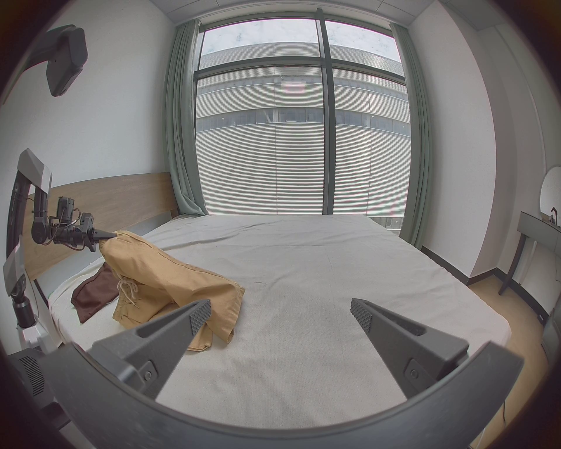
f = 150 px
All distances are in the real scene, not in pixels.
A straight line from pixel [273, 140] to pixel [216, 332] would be 152 centimetres long.
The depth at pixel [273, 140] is 137 centimetres.
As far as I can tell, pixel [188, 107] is 112 centimetres from the camera.
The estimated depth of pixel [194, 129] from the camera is 123 centimetres.
